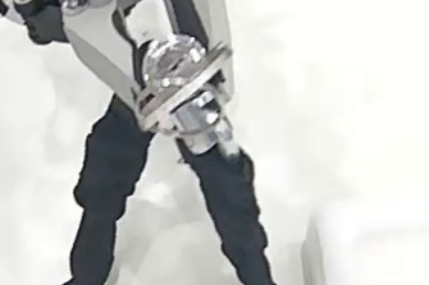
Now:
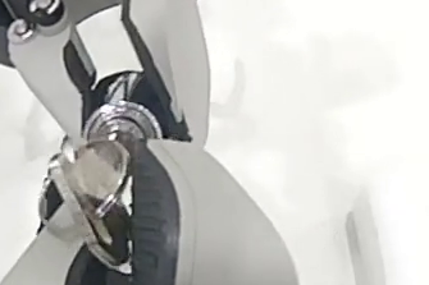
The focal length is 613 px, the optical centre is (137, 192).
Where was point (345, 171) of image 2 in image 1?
[304, 204]
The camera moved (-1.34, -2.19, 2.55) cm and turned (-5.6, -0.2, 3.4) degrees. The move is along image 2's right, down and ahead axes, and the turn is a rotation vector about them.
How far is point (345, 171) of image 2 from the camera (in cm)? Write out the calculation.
Match in image 1: (304, 204)
Lens distortion: small
With the camera's turn undone = (304, 204) rotated by (5.6, 0.2, -3.4) degrees = (306, 134)
Parallax in x = 306 - 345 = -39 px
Pixels from centre = 306 - 137 = 169 px
Depth = (focal length * move right - pixels from centre * move ahead) / parallax = (613 * (-1.34) - 169 * 2.55) / (-39) = (-821.42 - 430.95) / (-39) = -1252.37 / (-39) = 32.1 cm
